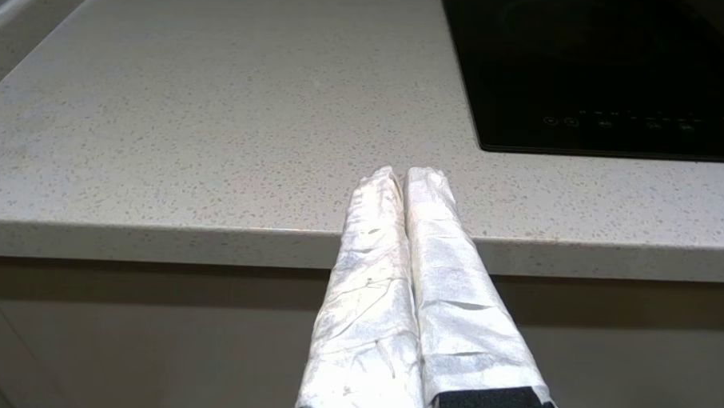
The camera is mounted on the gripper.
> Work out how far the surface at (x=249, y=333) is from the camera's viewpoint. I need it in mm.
The camera is 477 millimetres from the surface at (x=249, y=333).
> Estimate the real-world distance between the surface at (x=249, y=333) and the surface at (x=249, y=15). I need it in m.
Looks like 0.386 metres.
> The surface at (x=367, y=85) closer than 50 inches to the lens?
Yes.
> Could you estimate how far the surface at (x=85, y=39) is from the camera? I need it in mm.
Roughly 571 millimetres from the viewpoint.
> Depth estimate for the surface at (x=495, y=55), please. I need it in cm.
57.9 centimetres from the camera.
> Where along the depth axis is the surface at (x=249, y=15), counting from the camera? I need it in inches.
Around 25.1 inches.
